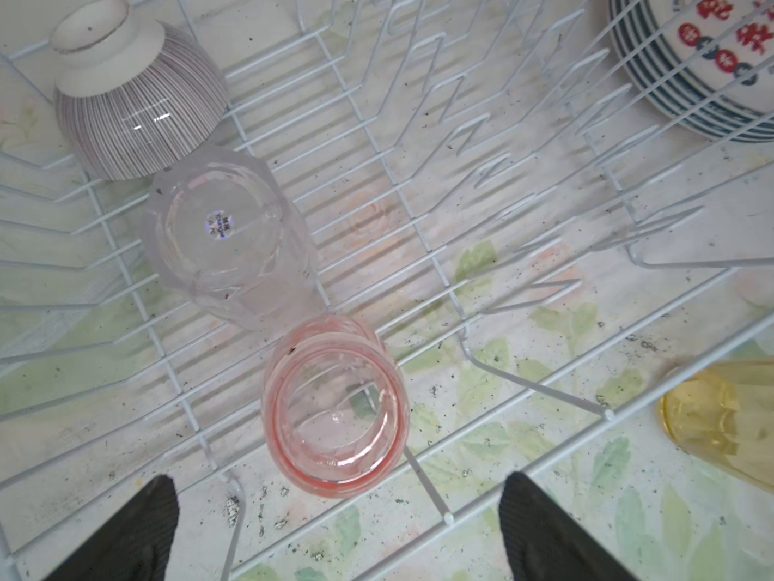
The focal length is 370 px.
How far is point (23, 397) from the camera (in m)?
0.26
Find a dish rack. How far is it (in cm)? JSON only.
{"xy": [443, 106], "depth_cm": 29.7}
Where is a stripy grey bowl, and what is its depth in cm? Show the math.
Location: (141, 88)
Endpoints: (59, 125), (196, 44)
Size in pixels = √((196 − 59)² + (125 − 44)²) = 159 px
Actual size ≈ 9.4 cm
Depth = focal length × actual size / size in pixels = 370 × 9.4 / 159 = 21.9 cm
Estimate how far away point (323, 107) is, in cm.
28.2
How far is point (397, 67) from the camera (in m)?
0.30
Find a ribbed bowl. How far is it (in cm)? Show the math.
Location: (130, 128)
Endpoints: (74, 150), (216, 66)
Size in pixels = √((216 − 74)² + (150 − 66)²) = 165 px
Actual size ≈ 9.9 cm
Depth = focal length × actual size / size in pixels = 370 × 9.9 / 165 = 22.2 cm
